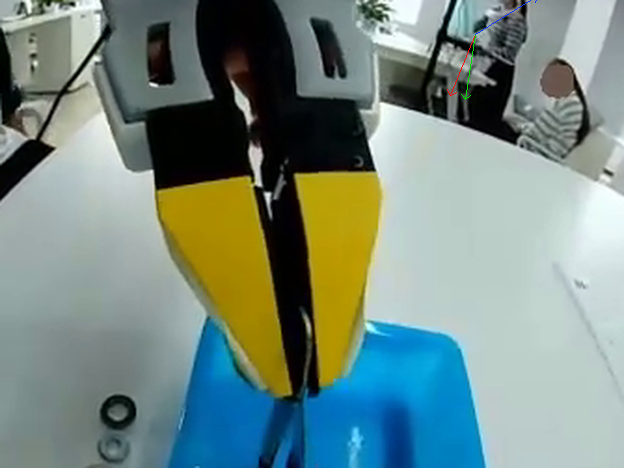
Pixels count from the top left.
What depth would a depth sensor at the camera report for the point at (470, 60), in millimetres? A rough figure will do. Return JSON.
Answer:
{"answer_mm": 1927}
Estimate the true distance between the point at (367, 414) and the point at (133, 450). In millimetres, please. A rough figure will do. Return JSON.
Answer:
{"answer_mm": 123}
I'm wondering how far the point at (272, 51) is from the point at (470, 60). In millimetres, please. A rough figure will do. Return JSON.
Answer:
{"answer_mm": 2236}
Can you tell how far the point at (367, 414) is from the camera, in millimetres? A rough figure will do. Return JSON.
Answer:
{"answer_mm": 193}
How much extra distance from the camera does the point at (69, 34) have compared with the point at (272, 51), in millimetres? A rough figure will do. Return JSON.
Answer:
{"answer_mm": 2294}
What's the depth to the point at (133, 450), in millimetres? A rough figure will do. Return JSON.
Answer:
{"answer_mm": 151}
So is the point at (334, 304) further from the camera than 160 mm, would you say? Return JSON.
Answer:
{"answer": false}
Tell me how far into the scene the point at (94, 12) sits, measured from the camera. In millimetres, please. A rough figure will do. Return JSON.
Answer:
{"answer_mm": 2663}
